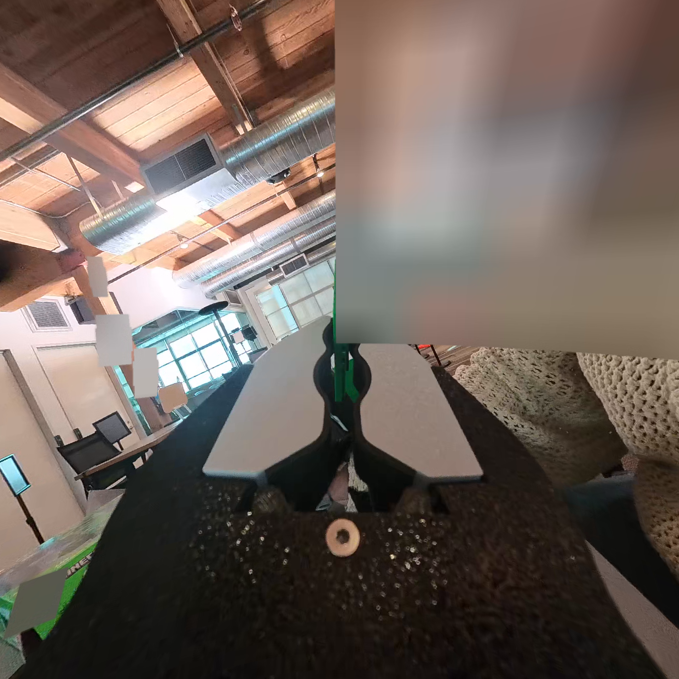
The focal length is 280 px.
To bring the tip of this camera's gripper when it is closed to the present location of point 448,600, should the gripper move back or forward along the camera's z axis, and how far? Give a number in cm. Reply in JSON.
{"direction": "back", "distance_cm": 10.1}

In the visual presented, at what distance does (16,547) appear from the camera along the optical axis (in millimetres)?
2809

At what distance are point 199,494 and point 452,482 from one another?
0.177 feet

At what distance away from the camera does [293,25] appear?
2432 mm

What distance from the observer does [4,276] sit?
11.086ft

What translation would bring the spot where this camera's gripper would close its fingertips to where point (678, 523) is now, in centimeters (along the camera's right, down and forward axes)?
(25.1, 14.6, 6.8)

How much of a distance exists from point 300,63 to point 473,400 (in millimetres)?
3854

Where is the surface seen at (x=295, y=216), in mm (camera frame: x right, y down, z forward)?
(-748, -2072, 4804)

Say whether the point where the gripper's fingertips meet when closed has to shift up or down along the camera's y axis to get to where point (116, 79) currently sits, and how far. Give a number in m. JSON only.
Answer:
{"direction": "up", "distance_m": 2.040}

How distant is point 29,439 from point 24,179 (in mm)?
2795

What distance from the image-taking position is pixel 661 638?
13.7 centimetres

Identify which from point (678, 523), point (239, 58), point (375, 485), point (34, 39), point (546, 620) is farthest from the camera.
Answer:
point (239, 58)

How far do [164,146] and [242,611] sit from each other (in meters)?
4.074

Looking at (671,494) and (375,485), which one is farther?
(671,494)

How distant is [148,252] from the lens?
4616 millimetres

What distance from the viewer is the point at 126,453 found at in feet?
7.301

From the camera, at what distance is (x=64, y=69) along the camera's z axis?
205.3 centimetres

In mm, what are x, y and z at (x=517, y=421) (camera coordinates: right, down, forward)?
(205, 94, 328)

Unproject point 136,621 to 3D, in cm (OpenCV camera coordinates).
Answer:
(-2.9, 4.0, 4.1)

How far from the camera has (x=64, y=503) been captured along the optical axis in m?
3.305

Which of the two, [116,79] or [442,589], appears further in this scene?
[116,79]

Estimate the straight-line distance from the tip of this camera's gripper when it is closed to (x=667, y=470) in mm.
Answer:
308

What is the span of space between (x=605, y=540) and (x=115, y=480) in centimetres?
321.5

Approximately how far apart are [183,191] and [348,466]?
115.77 inches

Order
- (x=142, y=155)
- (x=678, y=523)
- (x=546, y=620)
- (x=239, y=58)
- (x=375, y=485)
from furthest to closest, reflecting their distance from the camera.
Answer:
(x=142, y=155) > (x=239, y=58) > (x=678, y=523) > (x=375, y=485) > (x=546, y=620)

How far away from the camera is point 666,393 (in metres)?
0.198
